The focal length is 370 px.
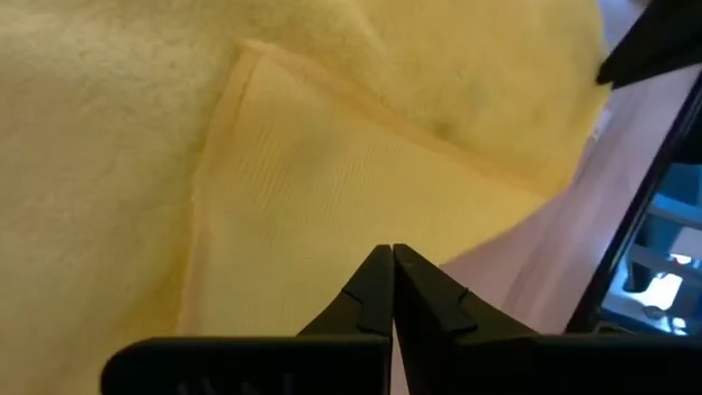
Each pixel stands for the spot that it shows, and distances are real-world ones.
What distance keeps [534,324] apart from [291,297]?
0.186 meters

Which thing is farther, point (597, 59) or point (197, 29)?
point (597, 59)

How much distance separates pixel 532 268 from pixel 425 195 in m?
0.112

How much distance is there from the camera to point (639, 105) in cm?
27.8

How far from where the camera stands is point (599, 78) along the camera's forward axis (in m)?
0.226

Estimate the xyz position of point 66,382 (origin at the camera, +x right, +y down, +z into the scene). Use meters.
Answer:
(-0.071, 0.046, 0.090)

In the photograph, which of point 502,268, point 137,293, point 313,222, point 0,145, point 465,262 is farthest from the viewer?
point 502,268

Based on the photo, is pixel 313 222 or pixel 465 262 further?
pixel 465 262

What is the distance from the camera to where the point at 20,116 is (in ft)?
0.254

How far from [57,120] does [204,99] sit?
3.3 cm

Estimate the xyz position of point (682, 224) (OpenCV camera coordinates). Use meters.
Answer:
(0.973, 0.079, 1.054)

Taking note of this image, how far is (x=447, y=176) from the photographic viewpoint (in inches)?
6.36

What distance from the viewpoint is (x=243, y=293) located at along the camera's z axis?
11.5 centimetres

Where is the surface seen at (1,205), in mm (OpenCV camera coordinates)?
(-75, 2, 78)

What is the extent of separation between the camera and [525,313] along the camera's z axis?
22.5 cm

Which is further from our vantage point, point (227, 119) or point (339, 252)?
point (339, 252)

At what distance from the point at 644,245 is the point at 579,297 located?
114.5cm

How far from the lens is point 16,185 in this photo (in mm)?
79

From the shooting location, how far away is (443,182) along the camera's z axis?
161 millimetres

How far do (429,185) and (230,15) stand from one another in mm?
98

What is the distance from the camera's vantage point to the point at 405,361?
0.273 ft

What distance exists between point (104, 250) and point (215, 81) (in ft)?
0.171

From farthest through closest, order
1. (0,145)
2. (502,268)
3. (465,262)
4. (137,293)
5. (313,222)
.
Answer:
1. (502,268)
2. (465,262)
3. (313,222)
4. (137,293)
5. (0,145)
